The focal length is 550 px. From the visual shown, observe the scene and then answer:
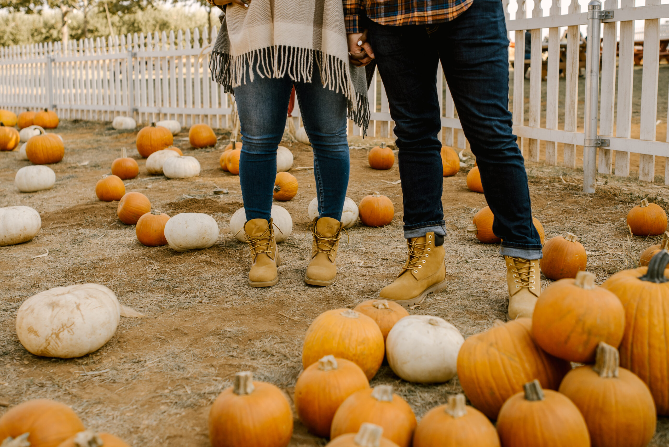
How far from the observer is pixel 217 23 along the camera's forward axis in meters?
30.3

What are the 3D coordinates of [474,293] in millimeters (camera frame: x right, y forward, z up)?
(631, 2465, -312)

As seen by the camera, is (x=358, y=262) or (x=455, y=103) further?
(x=358, y=262)

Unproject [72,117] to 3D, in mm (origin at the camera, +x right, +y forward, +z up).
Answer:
(-5988, 12555, 2428)

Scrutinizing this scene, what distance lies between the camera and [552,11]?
5.01 meters

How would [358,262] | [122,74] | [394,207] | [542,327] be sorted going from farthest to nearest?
[122,74]
[394,207]
[358,262]
[542,327]

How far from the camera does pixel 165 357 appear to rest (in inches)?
76.0

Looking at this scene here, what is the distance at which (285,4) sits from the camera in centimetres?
235

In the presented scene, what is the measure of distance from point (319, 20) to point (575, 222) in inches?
91.6

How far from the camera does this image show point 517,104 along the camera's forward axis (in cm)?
550

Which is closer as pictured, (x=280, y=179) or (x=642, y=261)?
(x=642, y=261)

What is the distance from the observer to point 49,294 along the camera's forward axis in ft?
6.59

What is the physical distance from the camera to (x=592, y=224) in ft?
12.0

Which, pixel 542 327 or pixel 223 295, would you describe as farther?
pixel 223 295

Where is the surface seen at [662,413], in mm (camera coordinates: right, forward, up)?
(854, 1428, -495)

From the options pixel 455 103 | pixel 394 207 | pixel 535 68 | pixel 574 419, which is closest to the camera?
pixel 574 419

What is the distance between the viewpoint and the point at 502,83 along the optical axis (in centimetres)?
206

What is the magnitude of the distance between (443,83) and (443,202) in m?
5.16

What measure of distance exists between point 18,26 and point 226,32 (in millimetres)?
36141

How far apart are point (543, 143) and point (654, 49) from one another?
3552mm

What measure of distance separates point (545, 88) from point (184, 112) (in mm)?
9243

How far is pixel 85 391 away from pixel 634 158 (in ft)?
21.4

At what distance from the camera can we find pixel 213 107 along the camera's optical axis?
31.2 ft
